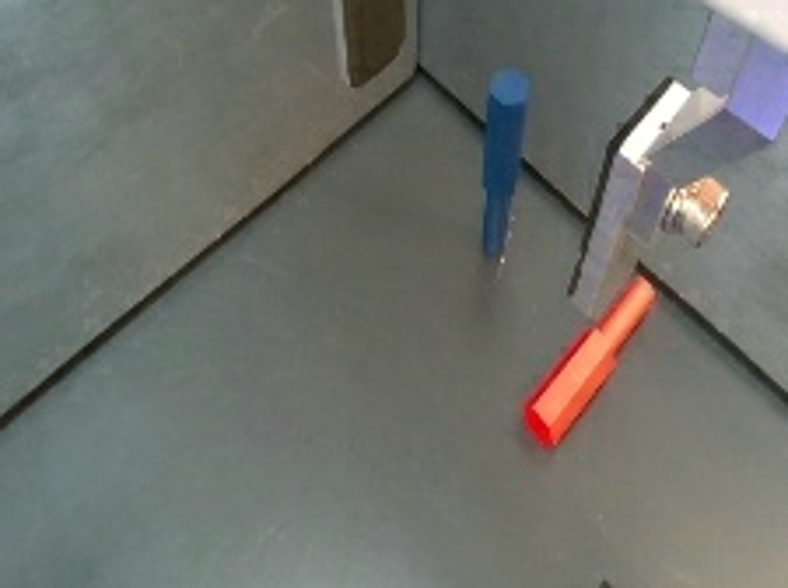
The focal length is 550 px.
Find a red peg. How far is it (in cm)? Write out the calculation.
Location: (590, 365)
Endpoints: (534, 433), (650, 288)
Apparent span = sqrt((650 - 534)**2 + (433 - 288)**2) = 186 px
Actual span ~ 9.9 cm
Depth = focal length * actual span / apparent span = 550 * 9.9 / 186 = 29.3 cm
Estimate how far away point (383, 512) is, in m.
0.286
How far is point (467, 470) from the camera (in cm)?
29.6
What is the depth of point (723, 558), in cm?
27.5
